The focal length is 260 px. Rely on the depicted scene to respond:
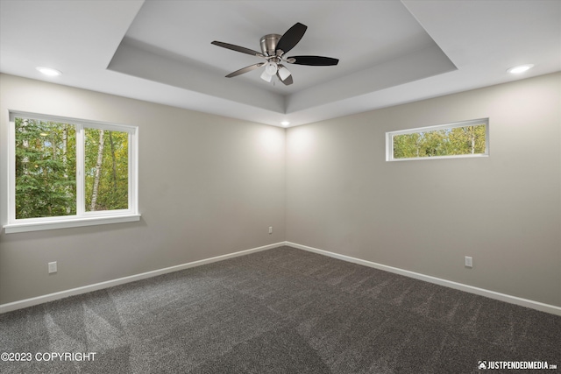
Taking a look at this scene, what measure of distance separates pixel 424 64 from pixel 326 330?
2819mm

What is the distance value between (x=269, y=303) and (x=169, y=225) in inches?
74.5

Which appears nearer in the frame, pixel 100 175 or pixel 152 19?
pixel 152 19

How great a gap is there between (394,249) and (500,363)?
6.31ft

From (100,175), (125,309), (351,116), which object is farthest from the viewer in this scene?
(351,116)

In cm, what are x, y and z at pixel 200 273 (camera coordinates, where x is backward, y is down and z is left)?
(-371, 123, 113)

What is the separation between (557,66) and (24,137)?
5.43 m

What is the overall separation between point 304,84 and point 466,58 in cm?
201

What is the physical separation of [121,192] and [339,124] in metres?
3.43

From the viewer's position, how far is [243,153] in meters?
4.64

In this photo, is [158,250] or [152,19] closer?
[152,19]

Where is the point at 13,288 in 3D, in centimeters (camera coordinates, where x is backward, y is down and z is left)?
(-269, 104, 273)

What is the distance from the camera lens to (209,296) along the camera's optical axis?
299cm

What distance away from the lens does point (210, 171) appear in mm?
4223

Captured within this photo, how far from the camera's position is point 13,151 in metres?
2.74

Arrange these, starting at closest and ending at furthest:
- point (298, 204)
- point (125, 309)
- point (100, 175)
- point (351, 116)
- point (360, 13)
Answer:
point (360, 13), point (125, 309), point (100, 175), point (351, 116), point (298, 204)

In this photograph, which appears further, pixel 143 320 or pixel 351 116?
pixel 351 116

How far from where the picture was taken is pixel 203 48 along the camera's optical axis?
2.79m

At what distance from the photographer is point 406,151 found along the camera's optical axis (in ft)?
12.3

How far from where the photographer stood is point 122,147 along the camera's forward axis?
3469 millimetres

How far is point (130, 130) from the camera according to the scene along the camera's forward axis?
11.5 ft

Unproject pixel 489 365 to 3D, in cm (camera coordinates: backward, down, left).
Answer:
(-189, 128, -150)

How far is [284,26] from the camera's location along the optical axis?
7.76 feet
